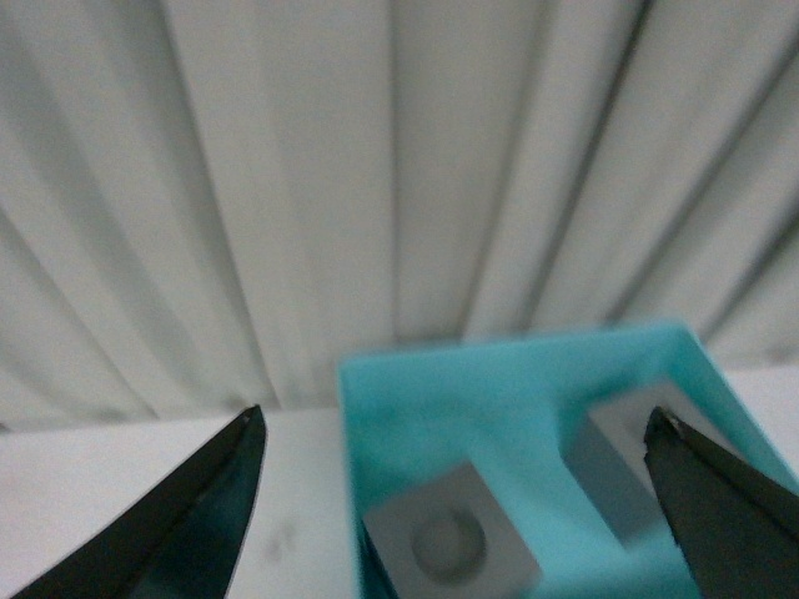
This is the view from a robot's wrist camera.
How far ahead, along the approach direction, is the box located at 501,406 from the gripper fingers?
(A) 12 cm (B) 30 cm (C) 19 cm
(B) 30 cm

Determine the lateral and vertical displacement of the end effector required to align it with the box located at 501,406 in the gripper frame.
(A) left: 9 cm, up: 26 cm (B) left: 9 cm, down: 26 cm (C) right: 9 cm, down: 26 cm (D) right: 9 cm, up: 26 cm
(C) right: 9 cm, down: 26 cm

